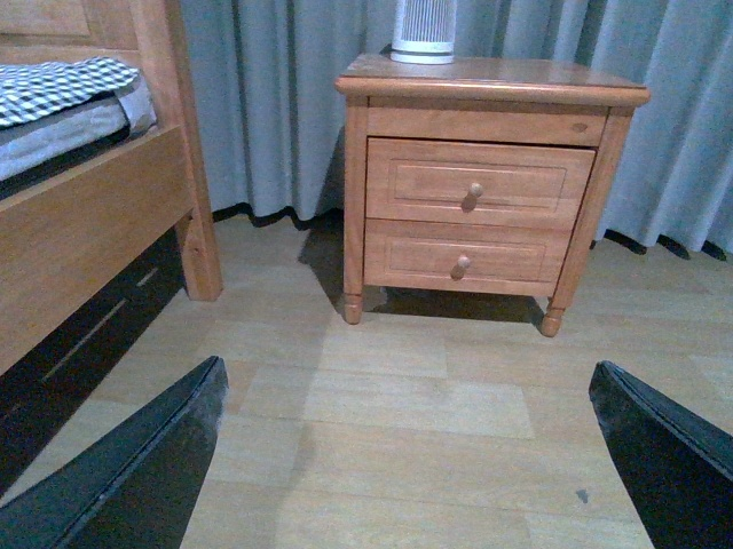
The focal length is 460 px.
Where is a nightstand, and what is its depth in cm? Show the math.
Pixel: (482, 160)
Endpoints: (346, 185), (603, 201)
Apparent size = √((603 - 346)² + (201 - 185)²) = 257 px
Real size ≈ 42.7 cm
Depth = focal length × real size / apparent size = 460 × 42.7 / 257 = 76.4 cm
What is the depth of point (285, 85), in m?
1.093
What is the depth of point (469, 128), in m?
0.709
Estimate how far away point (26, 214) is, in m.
0.496
